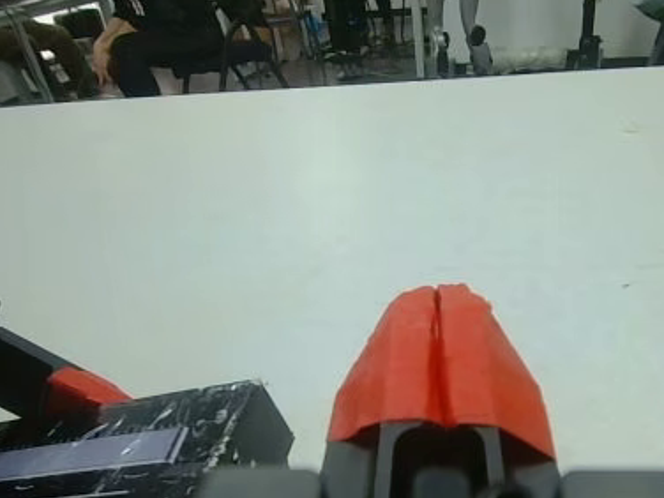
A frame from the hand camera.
1. Check if pixel x=327, y=246 is closer to camera than pixel x=663, y=299.
No
2. Depth estimate for pixel x=255, y=193, please. Give it in cm. Reply in plain English.
Looking through the camera, pixel x=255, y=193 is about 36.8 centimetres away.
3. How far does pixel x=348, y=202 lie from the point of view of this shot? Give it in cm. Reply in plain English.
From the look of it, pixel x=348, y=202 is 33.1 centimetres from the camera.
4. Looking at this photo, what's the depth of pixel x=401, y=129? Give it in cm. Reply in plain English.
The depth at pixel x=401, y=129 is 43.6 centimetres.
